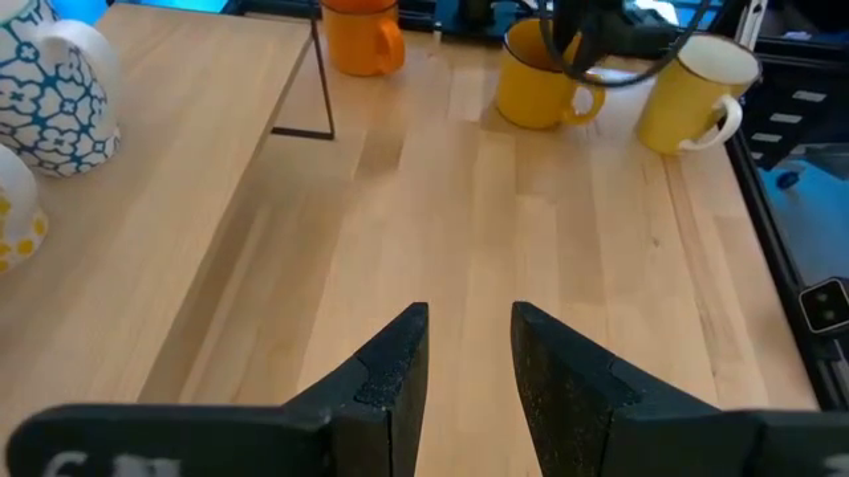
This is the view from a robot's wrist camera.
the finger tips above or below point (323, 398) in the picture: Above.
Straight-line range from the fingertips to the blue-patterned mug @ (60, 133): 301 millimeters.
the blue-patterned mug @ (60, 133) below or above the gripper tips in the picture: Above.
